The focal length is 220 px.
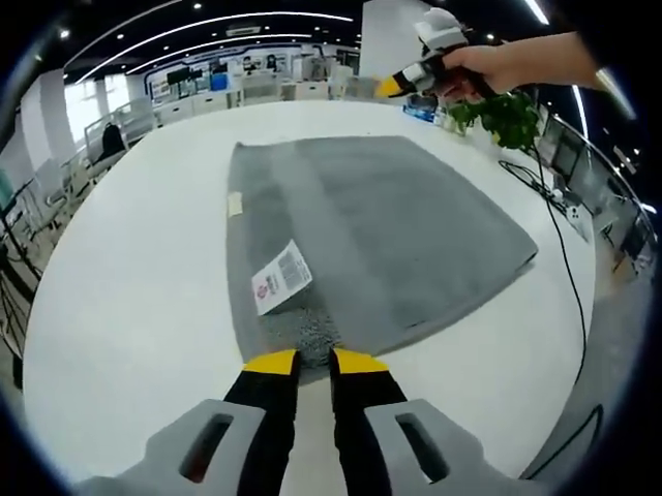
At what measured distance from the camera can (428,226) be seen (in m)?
0.22

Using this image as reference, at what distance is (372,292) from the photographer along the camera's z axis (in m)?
0.16

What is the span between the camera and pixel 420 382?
0.370ft

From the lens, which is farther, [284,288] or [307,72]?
[307,72]

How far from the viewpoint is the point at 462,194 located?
0.29m

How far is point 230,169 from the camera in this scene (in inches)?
11.34

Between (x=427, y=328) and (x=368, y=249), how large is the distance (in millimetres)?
85

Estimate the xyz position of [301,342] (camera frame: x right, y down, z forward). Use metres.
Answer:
(-0.015, 0.054, 0.125)

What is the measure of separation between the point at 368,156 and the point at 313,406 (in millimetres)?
353

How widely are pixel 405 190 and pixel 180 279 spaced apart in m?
0.28

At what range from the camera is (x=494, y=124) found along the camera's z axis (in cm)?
46.5

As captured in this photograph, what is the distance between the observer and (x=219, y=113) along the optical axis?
0.68 m

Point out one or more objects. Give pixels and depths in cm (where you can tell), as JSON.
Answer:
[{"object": "white table", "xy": [133, 269]}, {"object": "green plant", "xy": [508, 114]}, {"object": "black cable", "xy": [561, 237]}, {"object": "grey towel", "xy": [394, 228], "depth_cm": 21.4}, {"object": "white label", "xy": [281, 278], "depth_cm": 14.8}]

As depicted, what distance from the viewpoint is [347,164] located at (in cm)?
30.8

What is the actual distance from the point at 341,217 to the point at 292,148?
8.01 inches

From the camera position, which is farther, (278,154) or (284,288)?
(278,154)

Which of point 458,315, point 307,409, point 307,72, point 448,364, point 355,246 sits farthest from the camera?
point 307,72

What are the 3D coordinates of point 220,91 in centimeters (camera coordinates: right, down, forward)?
(-119.5, -182.4, 176.6)
